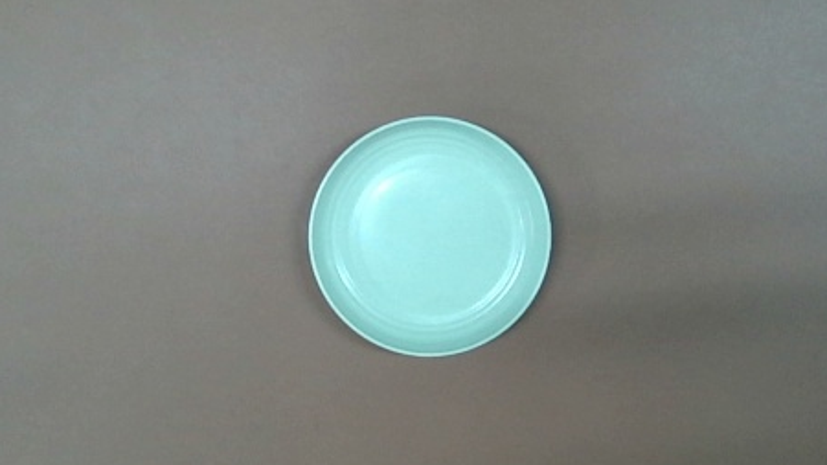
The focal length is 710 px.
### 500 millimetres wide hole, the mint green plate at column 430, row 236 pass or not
yep

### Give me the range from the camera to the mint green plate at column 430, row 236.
610 millimetres

